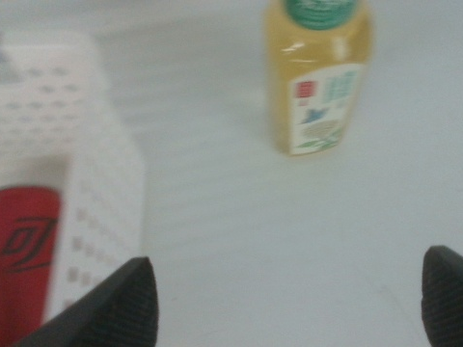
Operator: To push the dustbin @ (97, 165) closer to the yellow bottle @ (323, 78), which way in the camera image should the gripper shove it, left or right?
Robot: right
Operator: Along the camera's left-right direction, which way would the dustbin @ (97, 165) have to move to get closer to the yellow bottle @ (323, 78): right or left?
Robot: right
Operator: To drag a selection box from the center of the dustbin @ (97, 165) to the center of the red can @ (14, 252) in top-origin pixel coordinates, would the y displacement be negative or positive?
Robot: positive
